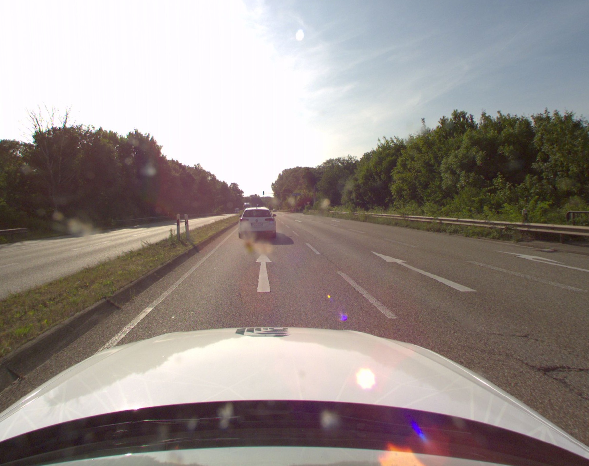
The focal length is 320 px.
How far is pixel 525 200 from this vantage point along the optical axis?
52.5 ft

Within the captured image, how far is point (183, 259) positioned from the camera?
29.1 feet

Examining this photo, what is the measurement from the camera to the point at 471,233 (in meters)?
15.6

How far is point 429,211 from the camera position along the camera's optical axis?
21.2m

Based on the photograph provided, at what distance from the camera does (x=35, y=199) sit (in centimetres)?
3492

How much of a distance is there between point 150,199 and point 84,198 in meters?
21.9

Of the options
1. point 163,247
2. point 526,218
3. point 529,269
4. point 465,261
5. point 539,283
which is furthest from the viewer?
point 526,218

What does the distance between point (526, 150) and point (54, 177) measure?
1728 inches

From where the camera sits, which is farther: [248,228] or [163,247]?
[248,228]

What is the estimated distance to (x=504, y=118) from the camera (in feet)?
69.9

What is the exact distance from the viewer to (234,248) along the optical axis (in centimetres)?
1162

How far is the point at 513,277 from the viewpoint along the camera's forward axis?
7288 millimetres

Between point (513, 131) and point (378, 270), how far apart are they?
17.2 m

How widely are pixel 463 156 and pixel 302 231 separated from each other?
1114 centimetres

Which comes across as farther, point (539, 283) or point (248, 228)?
point (248, 228)

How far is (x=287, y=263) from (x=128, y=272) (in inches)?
152

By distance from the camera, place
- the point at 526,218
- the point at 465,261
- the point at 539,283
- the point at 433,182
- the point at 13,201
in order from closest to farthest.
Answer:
1. the point at 539,283
2. the point at 465,261
3. the point at 526,218
4. the point at 433,182
5. the point at 13,201

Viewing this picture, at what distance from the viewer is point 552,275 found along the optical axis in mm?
7502

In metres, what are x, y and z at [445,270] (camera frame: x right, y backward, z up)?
(3.40, -7.96, -0.80)

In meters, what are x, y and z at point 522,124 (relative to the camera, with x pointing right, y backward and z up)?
(13.11, -20.01, 6.32)

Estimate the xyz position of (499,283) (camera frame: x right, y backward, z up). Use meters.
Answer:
(3.82, -6.72, -0.90)

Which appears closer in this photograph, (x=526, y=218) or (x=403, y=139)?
(x=526, y=218)

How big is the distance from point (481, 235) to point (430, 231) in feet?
11.6
